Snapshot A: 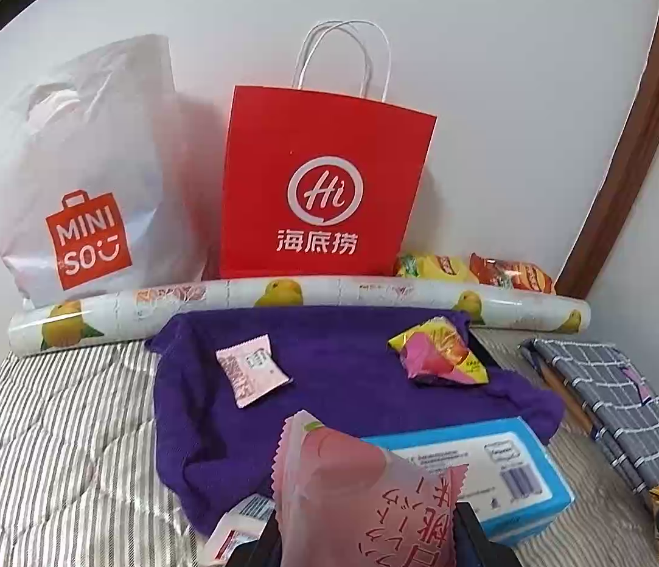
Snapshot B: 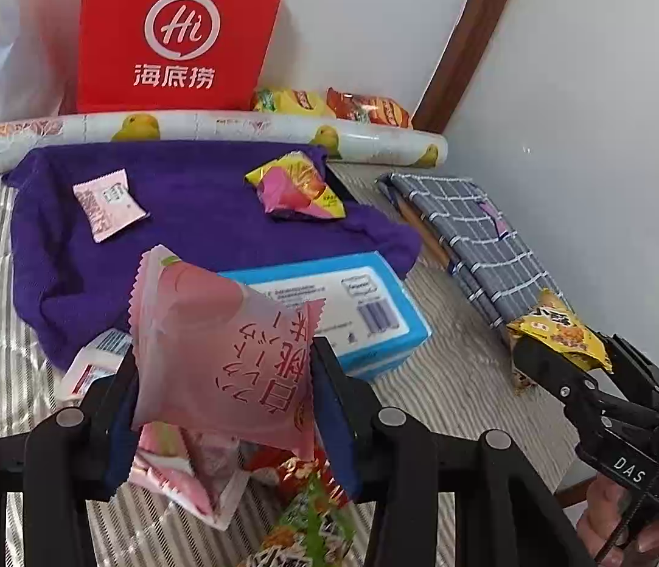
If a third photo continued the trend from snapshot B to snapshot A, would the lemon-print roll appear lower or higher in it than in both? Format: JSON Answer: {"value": "lower"}
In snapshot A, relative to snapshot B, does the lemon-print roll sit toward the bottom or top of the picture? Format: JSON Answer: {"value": "bottom"}
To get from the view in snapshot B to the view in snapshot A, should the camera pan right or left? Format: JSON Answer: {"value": "left"}
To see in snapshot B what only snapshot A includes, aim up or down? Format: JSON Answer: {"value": "up"}
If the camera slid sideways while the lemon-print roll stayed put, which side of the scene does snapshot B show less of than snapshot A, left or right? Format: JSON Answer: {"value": "left"}
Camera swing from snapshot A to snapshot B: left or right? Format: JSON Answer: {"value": "right"}
